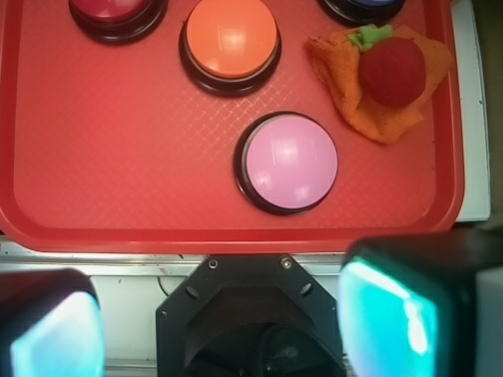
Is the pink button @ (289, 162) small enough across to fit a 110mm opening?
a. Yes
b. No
a
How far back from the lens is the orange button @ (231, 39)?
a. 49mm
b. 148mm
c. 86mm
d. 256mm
d
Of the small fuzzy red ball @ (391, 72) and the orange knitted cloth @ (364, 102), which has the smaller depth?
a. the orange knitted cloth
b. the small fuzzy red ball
b
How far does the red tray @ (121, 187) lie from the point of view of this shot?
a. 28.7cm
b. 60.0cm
a
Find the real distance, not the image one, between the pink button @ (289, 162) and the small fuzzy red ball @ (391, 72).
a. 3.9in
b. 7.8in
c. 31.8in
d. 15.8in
a
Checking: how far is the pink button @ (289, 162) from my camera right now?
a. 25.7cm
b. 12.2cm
a
